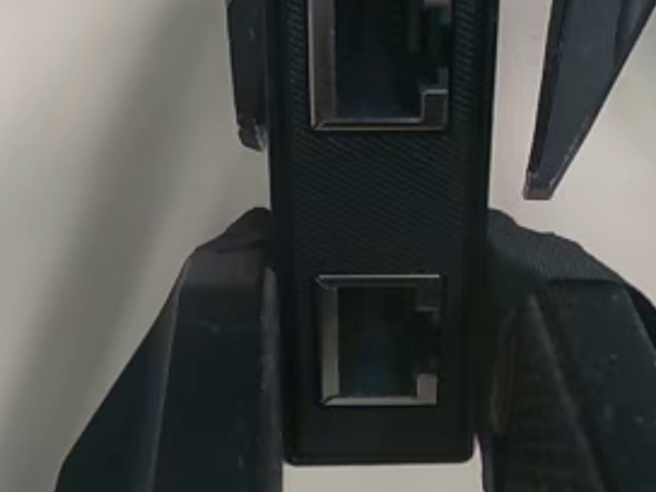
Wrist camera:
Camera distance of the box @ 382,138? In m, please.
0.086
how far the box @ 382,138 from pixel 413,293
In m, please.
0.015
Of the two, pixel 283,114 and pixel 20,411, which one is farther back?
pixel 20,411
